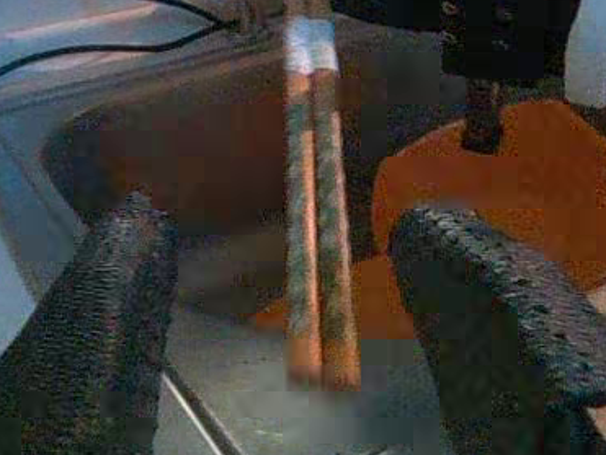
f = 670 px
> Of pixel 116,387 and pixel 213,245, which sits deeper in the scene?
Pixel 213,245 is the farther one.
> How far do you reckon pixel 222,418 is from pixel 131,362 in centimeters?
My estimate is 11.2 cm.
> Measured from the camera, is pixel 195,398 farther than pixel 131,362? Yes or no?
yes
> Give the depth of pixel 152,403 relative to the camera. (Unit: centimeters)
Estimated at 7.9 cm.
> Let me know the depth of pixel 222,418. (Unit: centimeters)
Depth: 17.7 cm.
> So how far away from us is pixel 394,2 in this picture in centimeters?
About 20.1 cm.
> How far does pixel 195,398 sit from pixel 116,387 in centimeters?
Somewhere around 12.3 cm.
